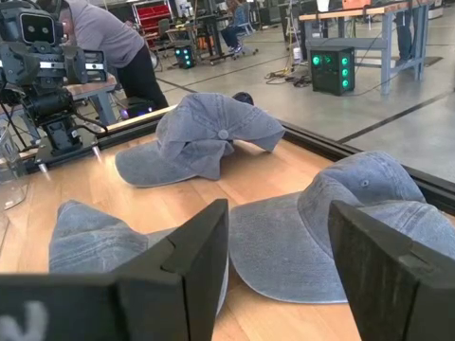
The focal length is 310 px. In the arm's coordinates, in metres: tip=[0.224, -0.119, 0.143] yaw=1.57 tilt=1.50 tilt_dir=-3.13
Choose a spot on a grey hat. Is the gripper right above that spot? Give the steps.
Grey hat: at (211, 119)
Spot straight below the gripper: below the image
Offset right in the image ≈ -0.083 m
Offset up in the image ≈ 0.378 m
Image right, in the arm's axes = (cos(yaw), sin(yaw)) = (cos(1.57), sin(1.57)) = (0.001, 1.000)
Image up, in the arm's axes = (-sin(yaw), cos(yaw)) = (-1.000, 0.001)
Move = offset right × image right + offset up × image up = -0.083 × (0.001, 1.000) + 0.378 × (-1.000, 0.001) = (-0.378, -0.083) m
Goal = tip + move = (0.224, -0.119) + (-0.378, -0.083) = (-0.154, -0.202) m
Distance to move = √((-0.378)² + (-0.083)²) = 0.387 m
Lined up (within 0.02 m)? 0.387 ≥ 0.02, so no
